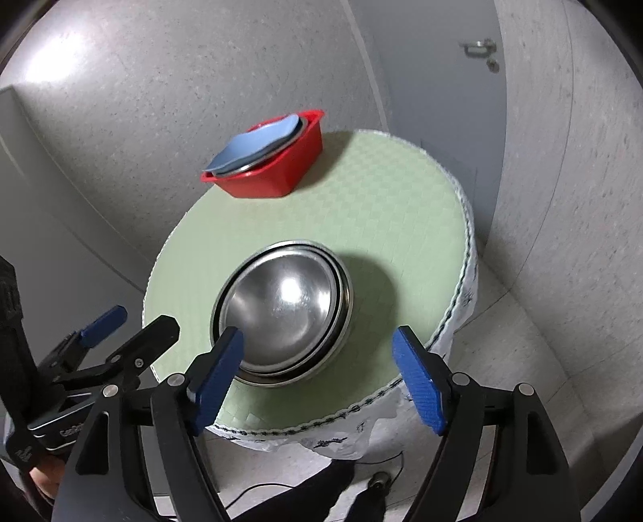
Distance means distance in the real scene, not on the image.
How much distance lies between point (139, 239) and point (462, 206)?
1.804 m

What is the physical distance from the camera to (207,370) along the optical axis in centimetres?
8.2

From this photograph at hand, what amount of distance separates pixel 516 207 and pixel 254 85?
1348 millimetres

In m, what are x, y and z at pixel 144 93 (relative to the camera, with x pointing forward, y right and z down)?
(0.799, -0.890, -0.868)

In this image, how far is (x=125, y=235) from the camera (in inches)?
51.74

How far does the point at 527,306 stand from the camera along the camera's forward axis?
2.855 ft

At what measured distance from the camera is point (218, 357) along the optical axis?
0.090 m

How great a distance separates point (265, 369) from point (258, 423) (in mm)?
90

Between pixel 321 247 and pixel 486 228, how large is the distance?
47.47 inches

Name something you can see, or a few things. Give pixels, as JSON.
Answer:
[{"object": "nested shiny steel bowls", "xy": [287, 309]}]

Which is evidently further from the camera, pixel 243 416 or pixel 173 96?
pixel 173 96

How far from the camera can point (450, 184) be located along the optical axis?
0.988 ft

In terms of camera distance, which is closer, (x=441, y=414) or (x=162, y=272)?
(x=441, y=414)

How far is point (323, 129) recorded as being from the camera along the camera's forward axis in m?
1.334

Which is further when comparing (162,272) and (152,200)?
(152,200)

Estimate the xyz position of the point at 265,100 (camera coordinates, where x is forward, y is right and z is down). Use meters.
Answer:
(1.100, -0.289, -0.871)

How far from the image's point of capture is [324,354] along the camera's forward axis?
17.9cm

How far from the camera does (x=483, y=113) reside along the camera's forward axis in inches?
26.37
